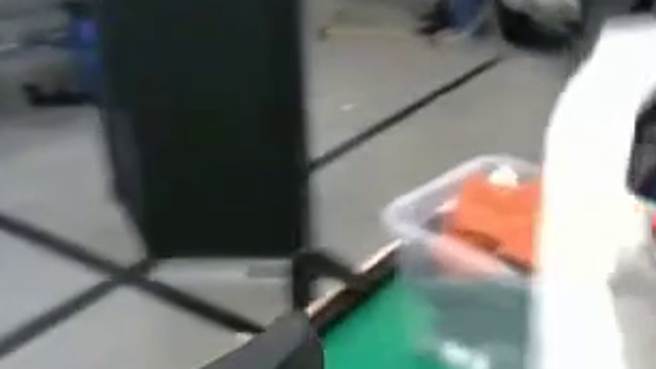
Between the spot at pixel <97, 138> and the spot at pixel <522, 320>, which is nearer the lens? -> spot at pixel <522, 320>
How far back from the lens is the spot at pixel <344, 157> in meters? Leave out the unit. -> 3.02
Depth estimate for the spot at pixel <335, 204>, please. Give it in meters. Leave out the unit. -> 2.65
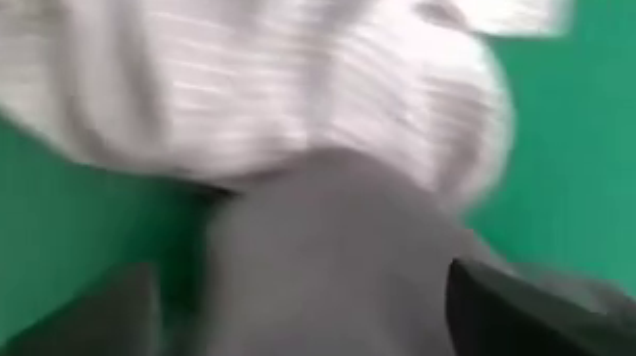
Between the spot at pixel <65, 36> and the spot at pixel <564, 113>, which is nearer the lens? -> spot at pixel <65, 36>
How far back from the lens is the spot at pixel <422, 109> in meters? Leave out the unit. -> 0.32
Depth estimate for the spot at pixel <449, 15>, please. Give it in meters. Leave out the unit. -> 0.31
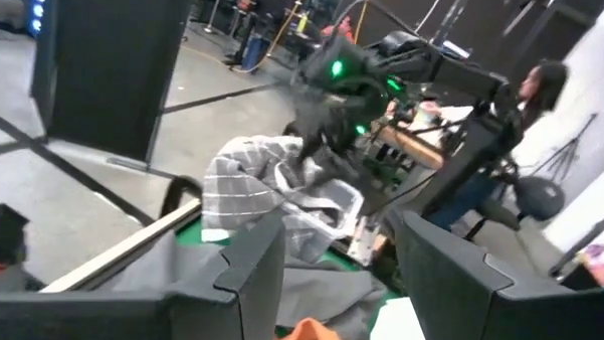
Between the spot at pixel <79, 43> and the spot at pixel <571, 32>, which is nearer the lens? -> spot at pixel <79, 43>
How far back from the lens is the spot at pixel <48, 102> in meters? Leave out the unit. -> 1.69
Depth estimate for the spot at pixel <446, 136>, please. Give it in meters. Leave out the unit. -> 1.84
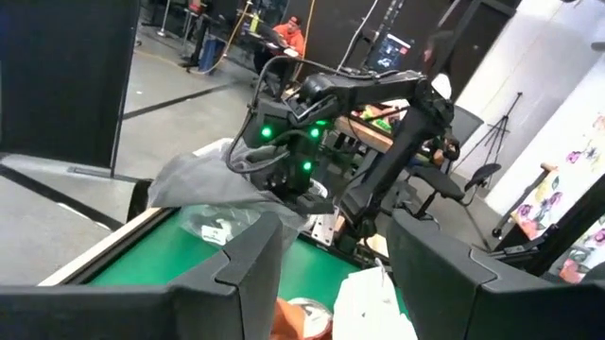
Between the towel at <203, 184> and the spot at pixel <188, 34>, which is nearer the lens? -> towel at <203, 184>
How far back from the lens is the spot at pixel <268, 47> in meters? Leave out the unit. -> 3.98
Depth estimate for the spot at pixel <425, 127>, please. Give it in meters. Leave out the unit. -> 0.59
